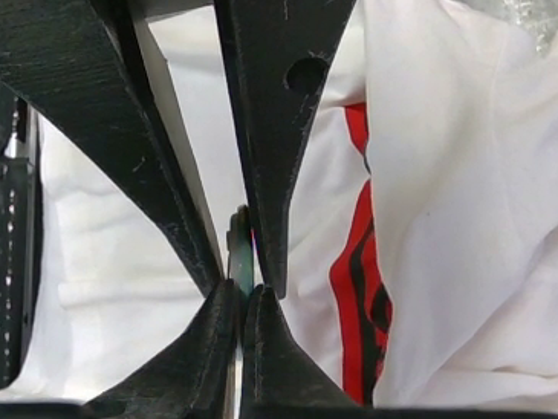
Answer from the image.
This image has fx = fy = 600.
Work out which of the spot at pixel (x=442, y=45) and the spot at pixel (x=162, y=291) is closer to the camera.
=> The spot at pixel (x=442, y=45).
Say which is nearer to the lens: the spot at pixel (x=355, y=168) or the spot at pixel (x=12, y=380).
=> Looks like the spot at pixel (x=355, y=168).
From this vantage point, how far off is the spot at pixel (x=301, y=317)?
=> Depth: 313 mm.
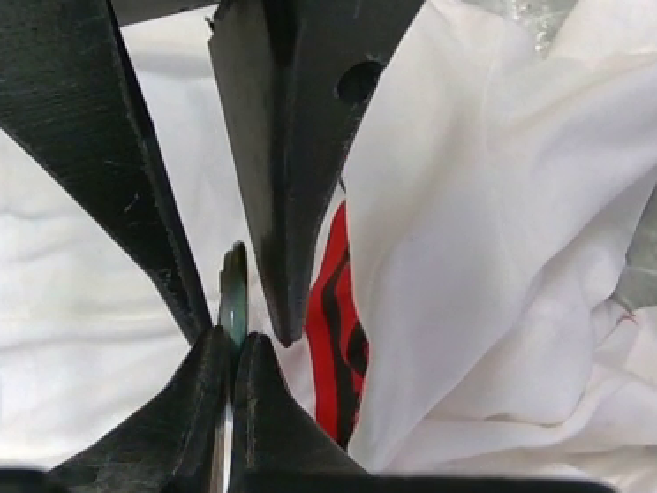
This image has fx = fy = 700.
Work out which of the spot at pixel (x=281, y=207) and the spot at pixel (x=463, y=80) is closer to the camera.
=> The spot at pixel (x=281, y=207).
Say which is nearer to the lens: the spot at pixel (x=22, y=170) or the spot at pixel (x=119, y=85).
=> Looks like the spot at pixel (x=119, y=85).
From this vantage point, how far off is the spot at pixel (x=50, y=91)?
=> Depth: 83 mm.
